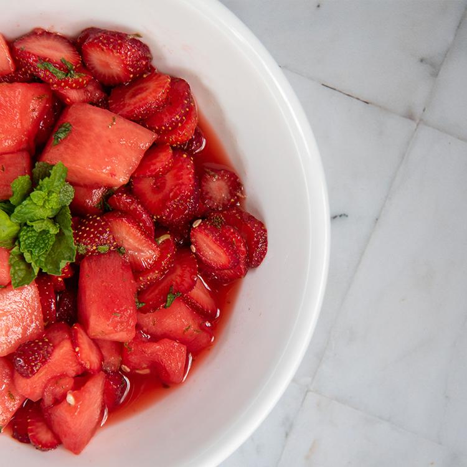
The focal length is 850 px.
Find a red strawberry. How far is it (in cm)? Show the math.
Pixel: (170, 192)
Opposite edges: (153, 215), (192, 160)
Size in pixels = √((192 - 153)² + (215 - 160)²) = 67 px
Real size ≈ 3.2 cm
Depth = focal length · real size / size in pixels = 850 · 3.2 / 67 = 40.6 cm
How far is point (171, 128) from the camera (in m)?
0.402
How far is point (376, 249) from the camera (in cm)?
49.0
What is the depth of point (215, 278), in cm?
42.8
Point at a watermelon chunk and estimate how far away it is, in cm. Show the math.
Pixel: (98, 146)
Opposite edges: (47, 143), (146, 149)
Size in pixels = √((146 - 47)² + (149 - 143)²) = 99 px
Real size ≈ 4.4 cm
Depth = focal length · real size / size in pixels = 850 · 4.4 / 99 = 37.8 cm
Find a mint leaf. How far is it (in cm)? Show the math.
Pixel: (61, 245)
Opposite edges: (55, 275), (68, 207)
Size in pixels = √((68 - 55)² + (275 - 207)²) = 69 px
Real size ≈ 3.0 cm
Depth = focal length · real size / size in pixels = 850 · 3.0 / 69 = 37.0 cm
